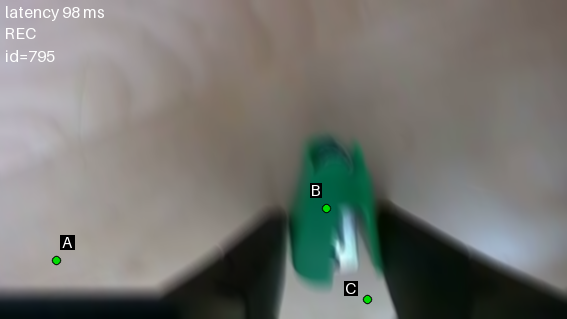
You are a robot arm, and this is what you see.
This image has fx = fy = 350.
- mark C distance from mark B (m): 0.04
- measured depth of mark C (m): 0.10
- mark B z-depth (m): 0.09
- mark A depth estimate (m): 0.10
